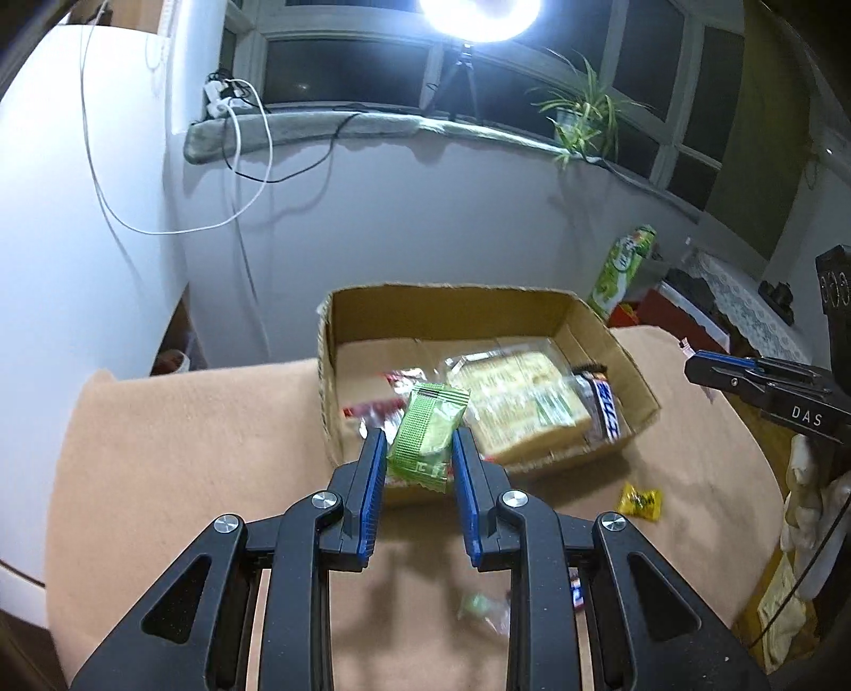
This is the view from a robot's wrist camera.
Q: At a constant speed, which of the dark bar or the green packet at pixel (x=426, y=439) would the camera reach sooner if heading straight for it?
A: The green packet.
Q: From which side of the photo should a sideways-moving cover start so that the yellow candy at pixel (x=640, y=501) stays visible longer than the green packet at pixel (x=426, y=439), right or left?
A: Left.
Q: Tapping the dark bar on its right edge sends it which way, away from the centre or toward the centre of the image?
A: Toward the centre.
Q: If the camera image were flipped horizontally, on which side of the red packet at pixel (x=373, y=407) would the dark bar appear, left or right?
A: Left.
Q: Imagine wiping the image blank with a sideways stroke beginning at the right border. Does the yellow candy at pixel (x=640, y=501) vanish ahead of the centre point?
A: Yes.
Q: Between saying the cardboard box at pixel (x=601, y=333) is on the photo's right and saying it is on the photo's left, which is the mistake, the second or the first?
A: The second.
